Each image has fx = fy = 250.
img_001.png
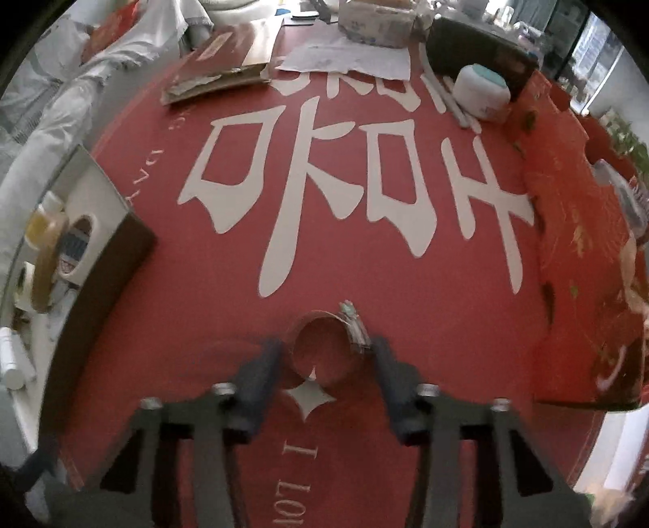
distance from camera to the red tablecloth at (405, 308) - 13.4 cm
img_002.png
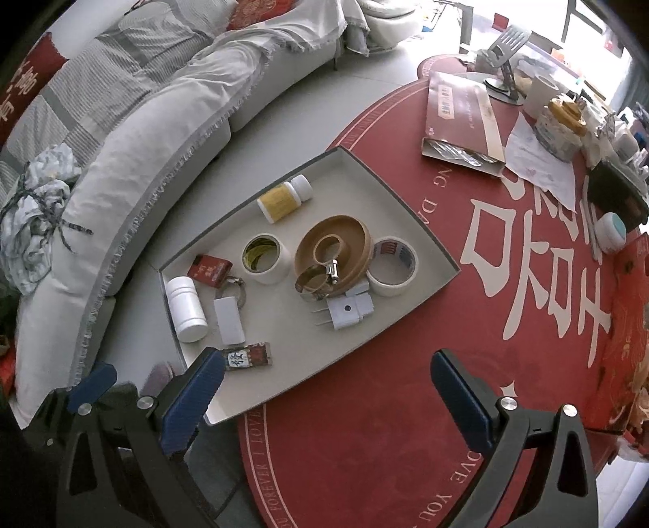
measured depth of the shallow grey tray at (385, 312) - 24.1 cm
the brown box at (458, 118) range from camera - 29.7 cm
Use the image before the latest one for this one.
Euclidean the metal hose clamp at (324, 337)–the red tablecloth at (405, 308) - 4.8 cm
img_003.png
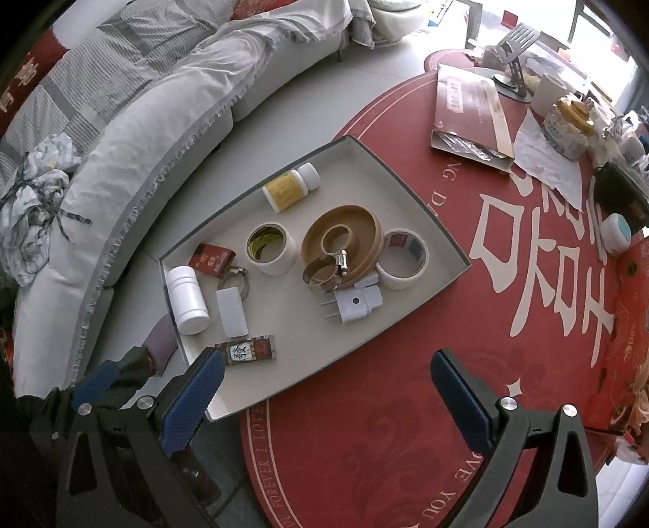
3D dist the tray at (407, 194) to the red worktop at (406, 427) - 23.4 cm
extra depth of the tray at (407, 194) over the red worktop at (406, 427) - 4.3 cm
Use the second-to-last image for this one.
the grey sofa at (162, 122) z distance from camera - 53.8 cm
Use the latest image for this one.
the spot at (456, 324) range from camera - 22.3 cm
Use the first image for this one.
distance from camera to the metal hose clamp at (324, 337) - 12.9 cm
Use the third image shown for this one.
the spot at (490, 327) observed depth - 21.5 cm
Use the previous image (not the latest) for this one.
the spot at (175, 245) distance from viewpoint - 88.8 cm
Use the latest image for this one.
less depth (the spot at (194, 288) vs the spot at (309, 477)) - The spot at (309, 477)
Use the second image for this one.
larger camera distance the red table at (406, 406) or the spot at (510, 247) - The spot at (510, 247)
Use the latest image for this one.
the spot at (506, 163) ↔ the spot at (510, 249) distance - 12.9 cm
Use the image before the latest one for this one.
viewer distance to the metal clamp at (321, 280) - 23.4 cm
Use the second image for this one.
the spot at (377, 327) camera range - 23.7 cm
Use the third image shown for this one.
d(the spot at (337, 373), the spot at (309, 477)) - 12.0 cm
